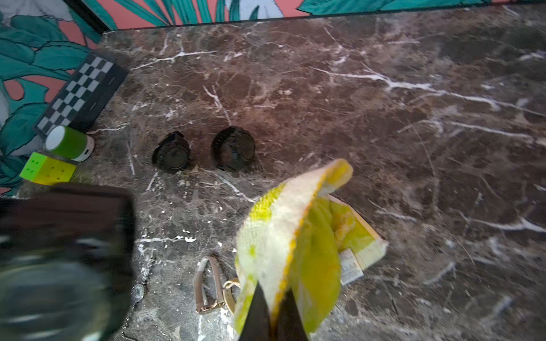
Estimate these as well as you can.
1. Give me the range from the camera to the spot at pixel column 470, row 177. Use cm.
24.7 cm
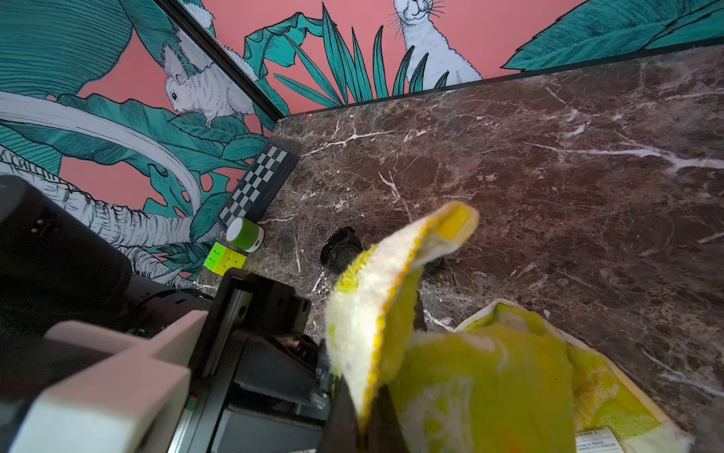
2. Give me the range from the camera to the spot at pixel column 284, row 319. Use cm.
16.1 cm
